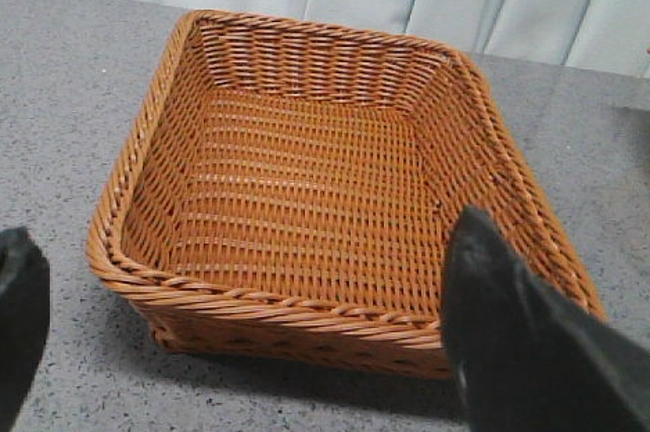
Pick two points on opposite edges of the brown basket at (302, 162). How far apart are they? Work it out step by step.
True span ~ 24.4 cm
Edge pixels: (113, 172), (557, 218)
Span in pixels = sqrt((557 - 113)**2 + (218 - 172)**2) = 446 px
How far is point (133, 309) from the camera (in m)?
0.36
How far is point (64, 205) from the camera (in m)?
0.43
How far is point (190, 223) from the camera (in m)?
0.41
